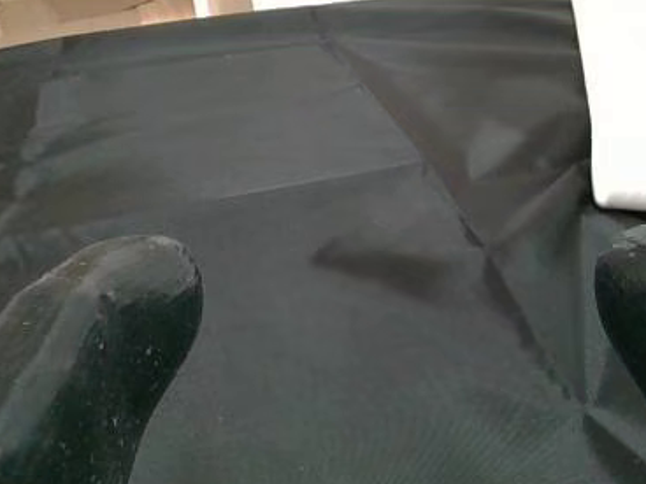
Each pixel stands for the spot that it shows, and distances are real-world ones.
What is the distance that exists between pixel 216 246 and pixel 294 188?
5.4 centimetres

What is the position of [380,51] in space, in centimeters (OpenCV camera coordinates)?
(4.1, -13.4, 49.9)

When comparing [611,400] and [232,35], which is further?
[232,35]

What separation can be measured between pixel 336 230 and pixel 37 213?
14.8 cm

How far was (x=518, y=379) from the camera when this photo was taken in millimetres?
218

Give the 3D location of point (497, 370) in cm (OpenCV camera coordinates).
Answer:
(5.5, 4.1, 22.2)

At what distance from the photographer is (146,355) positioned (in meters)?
0.08

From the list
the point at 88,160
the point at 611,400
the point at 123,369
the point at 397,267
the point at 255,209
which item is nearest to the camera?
the point at 123,369

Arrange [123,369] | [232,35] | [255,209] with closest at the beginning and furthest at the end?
[123,369] < [255,209] < [232,35]

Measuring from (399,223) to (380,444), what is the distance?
12.0 centimetres

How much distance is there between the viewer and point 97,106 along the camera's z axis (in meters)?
0.45

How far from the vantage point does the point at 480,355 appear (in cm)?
22.9

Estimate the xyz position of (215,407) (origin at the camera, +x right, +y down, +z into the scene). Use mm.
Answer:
(-33, 52, 224)

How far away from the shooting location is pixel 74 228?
32.6 cm

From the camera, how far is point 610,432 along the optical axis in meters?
0.20

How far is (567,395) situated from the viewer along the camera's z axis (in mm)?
210

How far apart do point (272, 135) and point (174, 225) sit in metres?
0.10

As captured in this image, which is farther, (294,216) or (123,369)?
(294,216)

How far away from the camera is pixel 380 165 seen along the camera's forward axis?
1.143ft

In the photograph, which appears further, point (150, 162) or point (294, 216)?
point (150, 162)

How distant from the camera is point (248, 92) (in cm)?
45.1

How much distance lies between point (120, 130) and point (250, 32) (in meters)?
0.17

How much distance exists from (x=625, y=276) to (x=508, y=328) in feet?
0.49
